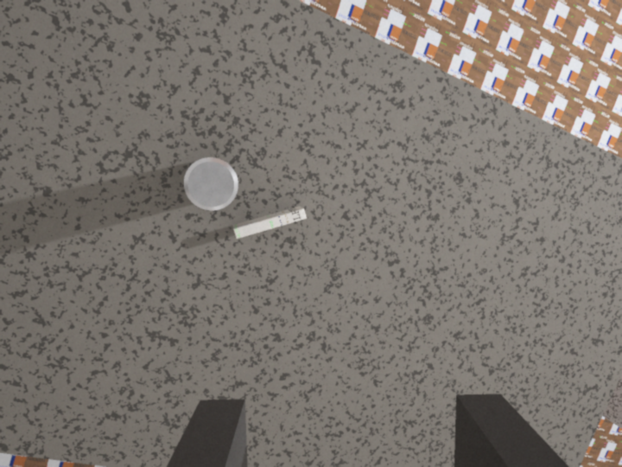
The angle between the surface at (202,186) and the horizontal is 0 deg.
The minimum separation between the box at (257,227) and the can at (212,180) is 4.0 cm.
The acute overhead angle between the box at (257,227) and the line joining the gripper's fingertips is 13 deg.
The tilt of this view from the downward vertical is 16 deg.
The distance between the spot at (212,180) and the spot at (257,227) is 13.1 cm.
